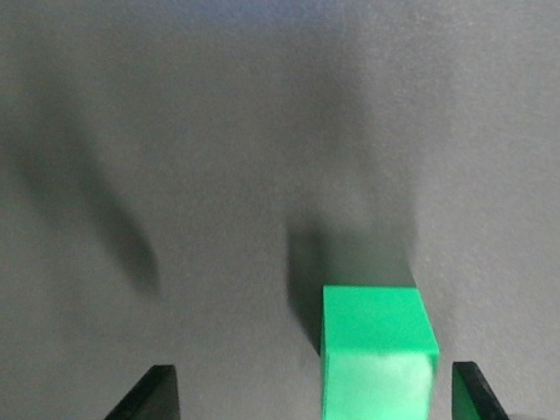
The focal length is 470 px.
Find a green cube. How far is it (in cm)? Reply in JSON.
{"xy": [373, 363], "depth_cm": 14.1}
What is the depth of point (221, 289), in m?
0.164
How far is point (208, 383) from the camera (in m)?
0.181
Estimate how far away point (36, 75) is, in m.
0.130
